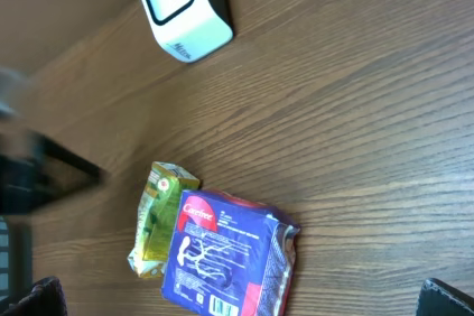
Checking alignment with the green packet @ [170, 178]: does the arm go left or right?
Left, as far as I can tell.
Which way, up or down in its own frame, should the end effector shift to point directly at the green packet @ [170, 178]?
Go down.
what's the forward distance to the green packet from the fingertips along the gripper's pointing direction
Close to 309 mm.
